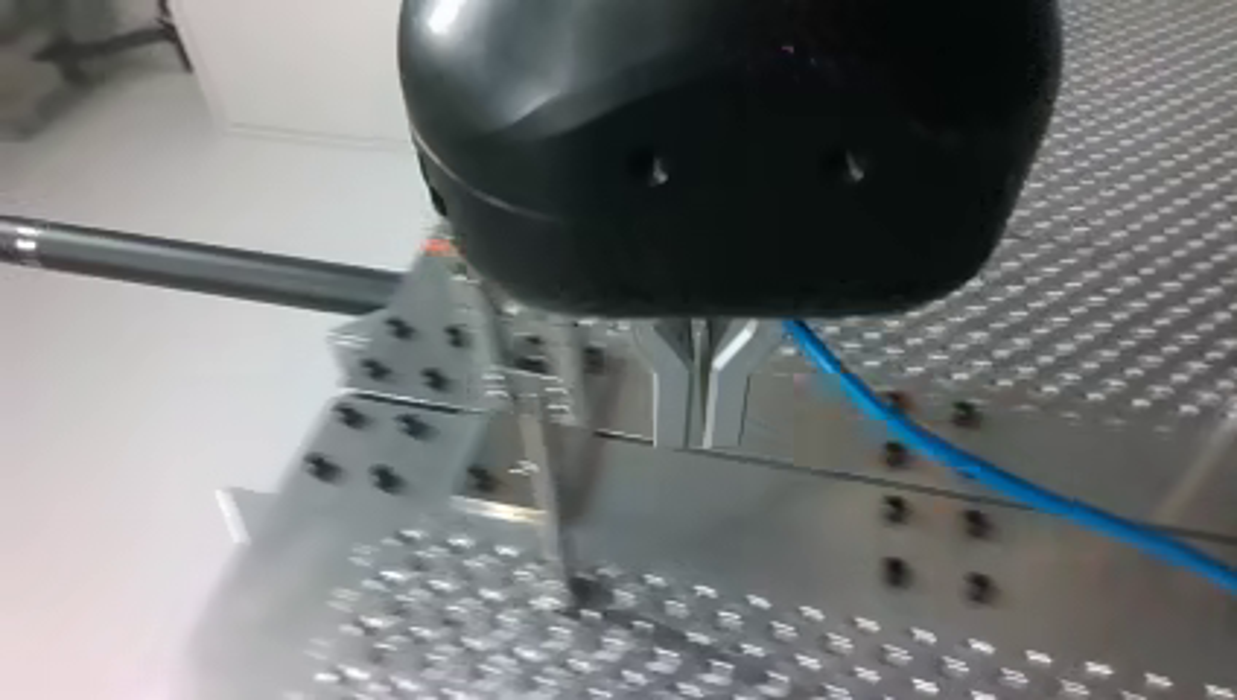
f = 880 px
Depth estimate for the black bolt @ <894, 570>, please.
approximately 34.1 cm
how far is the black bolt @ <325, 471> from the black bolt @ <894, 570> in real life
approximately 24.0 cm
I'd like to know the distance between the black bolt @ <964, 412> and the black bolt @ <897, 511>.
approximately 6.7 cm
